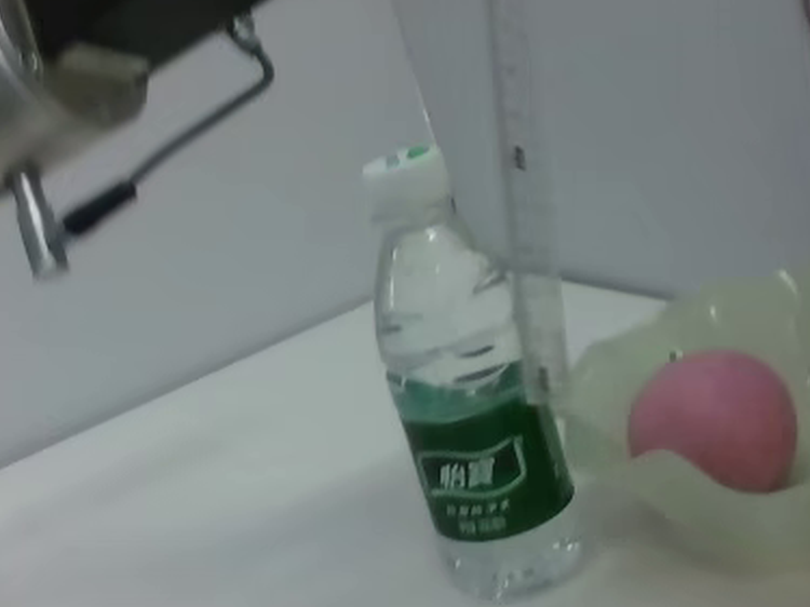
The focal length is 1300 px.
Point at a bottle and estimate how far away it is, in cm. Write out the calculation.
Location: (487, 448)
Endpoints: (395, 156), (530, 589)
Size in the image = √((530 - 395)² + (589 - 156)²) = 454 px
Real size ≈ 18.0 cm
Depth = focal length × real size / size in the image = 1300 × 18.0 / 454 = 51.5 cm
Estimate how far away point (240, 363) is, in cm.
93.3
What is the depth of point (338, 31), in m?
0.94
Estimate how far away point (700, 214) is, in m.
0.74
